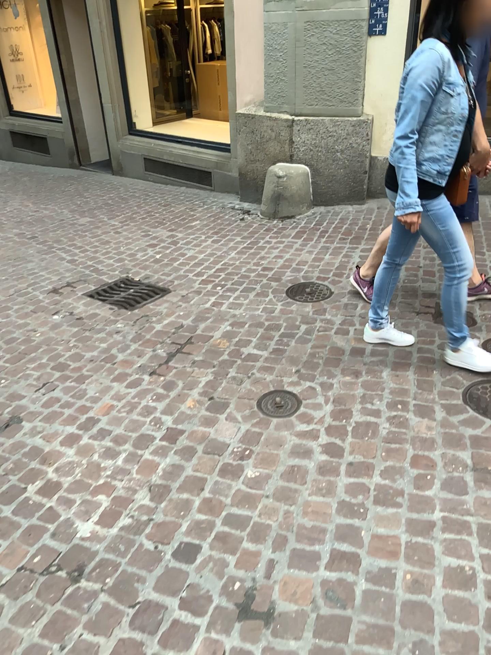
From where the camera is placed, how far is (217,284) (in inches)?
145

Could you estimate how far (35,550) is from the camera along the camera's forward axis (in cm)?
183

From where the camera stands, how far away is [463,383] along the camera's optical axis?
8.07ft

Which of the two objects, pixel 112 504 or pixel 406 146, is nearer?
pixel 112 504

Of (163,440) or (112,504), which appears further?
(163,440)

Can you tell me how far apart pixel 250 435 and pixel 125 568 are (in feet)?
2.46

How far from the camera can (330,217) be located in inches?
182

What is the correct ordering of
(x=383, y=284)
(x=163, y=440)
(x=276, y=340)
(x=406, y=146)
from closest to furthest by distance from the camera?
(x=406, y=146)
(x=163, y=440)
(x=383, y=284)
(x=276, y=340)

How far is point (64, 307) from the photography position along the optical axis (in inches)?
140

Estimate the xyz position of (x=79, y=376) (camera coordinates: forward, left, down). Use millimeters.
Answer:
(2797, 848, 286)

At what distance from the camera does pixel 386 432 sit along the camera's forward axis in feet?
7.29

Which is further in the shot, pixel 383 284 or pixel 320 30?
pixel 320 30

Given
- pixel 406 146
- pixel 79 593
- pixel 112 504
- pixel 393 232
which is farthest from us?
pixel 393 232

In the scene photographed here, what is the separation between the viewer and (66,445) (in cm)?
231

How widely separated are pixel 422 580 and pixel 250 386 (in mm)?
1197

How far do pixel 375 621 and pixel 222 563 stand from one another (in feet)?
1.61

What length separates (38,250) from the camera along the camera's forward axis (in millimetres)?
4586

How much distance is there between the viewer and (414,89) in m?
2.05

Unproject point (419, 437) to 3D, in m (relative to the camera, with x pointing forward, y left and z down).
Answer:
(2.17, -0.70, 0.47)

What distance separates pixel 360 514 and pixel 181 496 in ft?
2.12

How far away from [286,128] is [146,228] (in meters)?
1.52

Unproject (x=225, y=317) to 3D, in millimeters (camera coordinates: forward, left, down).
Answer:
(3246, 116, -19)

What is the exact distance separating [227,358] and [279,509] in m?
1.06
